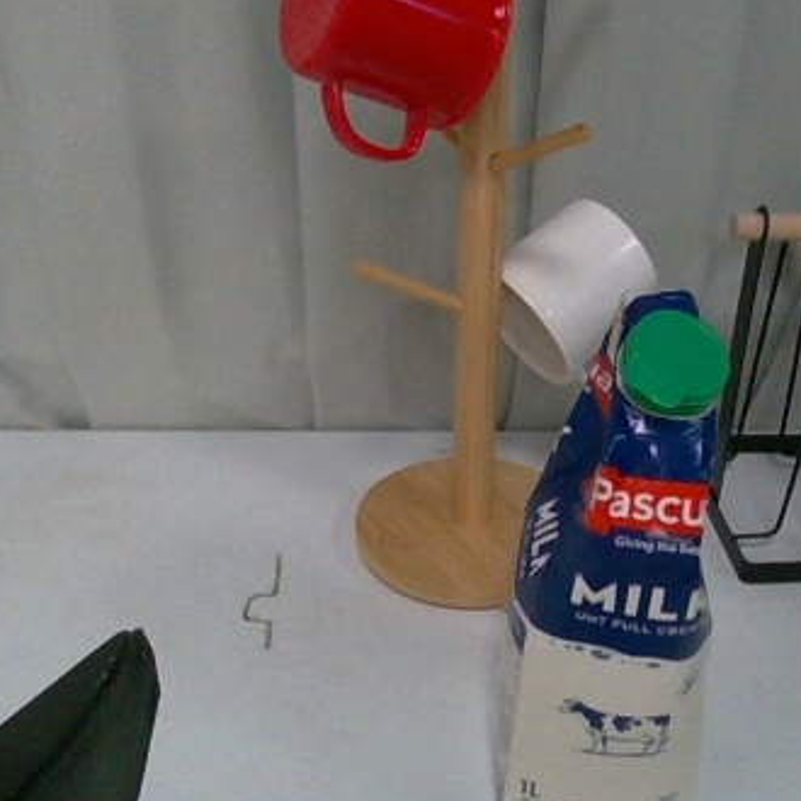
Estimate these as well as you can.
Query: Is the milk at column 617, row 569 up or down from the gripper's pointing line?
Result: down
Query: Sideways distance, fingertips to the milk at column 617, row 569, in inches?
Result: 1.8 in right
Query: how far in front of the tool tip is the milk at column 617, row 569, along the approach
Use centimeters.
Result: approximately 16.3 cm
